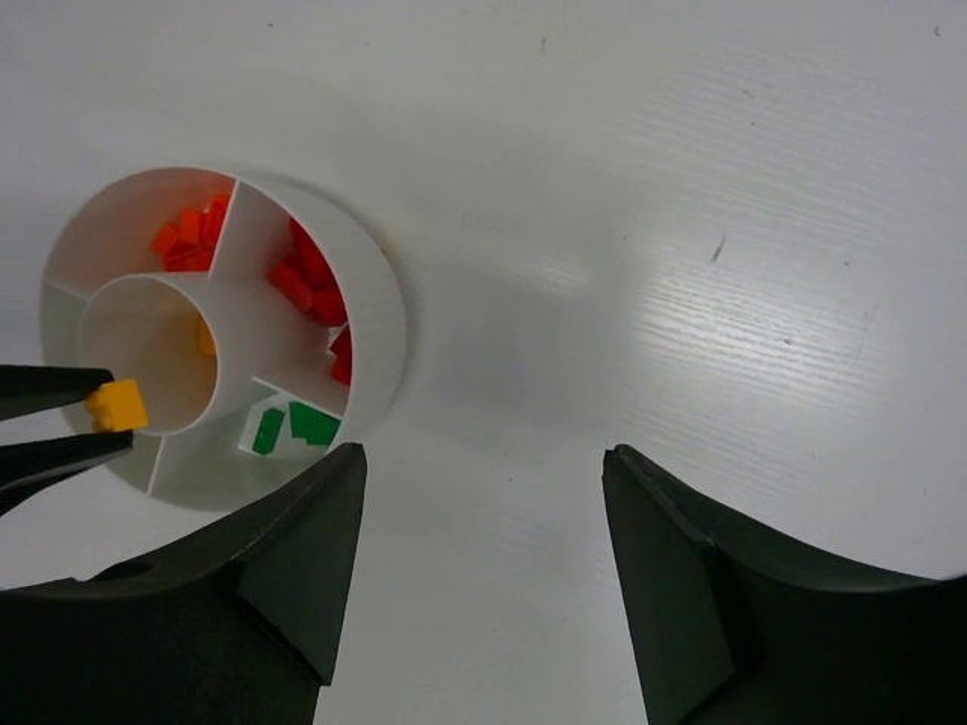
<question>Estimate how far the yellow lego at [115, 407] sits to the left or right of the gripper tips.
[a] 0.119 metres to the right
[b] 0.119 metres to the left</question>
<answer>b</answer>
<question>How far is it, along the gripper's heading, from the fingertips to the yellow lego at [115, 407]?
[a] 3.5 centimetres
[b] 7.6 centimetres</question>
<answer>a</answer>
